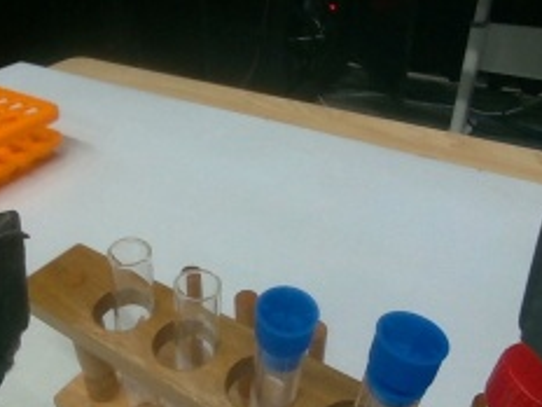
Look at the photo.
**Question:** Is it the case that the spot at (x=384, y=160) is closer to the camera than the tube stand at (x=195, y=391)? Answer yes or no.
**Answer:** no

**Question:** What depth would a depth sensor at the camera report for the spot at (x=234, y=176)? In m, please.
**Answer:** 0.42m

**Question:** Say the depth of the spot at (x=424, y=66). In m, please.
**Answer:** 2.20m

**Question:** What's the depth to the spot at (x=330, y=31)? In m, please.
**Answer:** 2.07m

